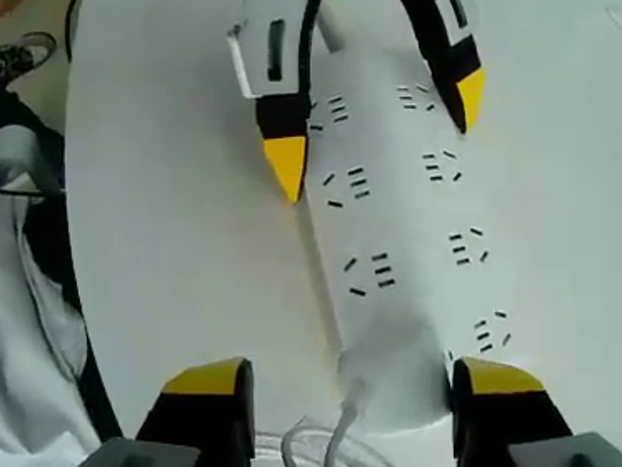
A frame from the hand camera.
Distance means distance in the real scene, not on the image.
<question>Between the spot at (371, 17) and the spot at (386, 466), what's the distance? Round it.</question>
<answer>It comes to 31 centimetres.</answer>
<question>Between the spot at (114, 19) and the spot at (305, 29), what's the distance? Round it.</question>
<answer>It comes to 27 centimetres.</answer>
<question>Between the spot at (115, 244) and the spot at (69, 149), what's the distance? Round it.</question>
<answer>It comes to 10 centimetres.</answer>
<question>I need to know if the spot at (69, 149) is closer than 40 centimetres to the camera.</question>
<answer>Yes.</answer>
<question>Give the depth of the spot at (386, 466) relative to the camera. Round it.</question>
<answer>Roughly 17 centimetres.</answer>
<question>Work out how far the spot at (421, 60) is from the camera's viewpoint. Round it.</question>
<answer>Roughly 20 centimetres.</answer>
